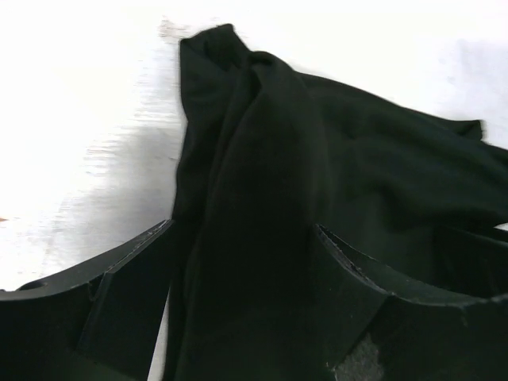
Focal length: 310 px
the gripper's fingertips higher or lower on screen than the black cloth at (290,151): lower
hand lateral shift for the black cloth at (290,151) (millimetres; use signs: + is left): -24
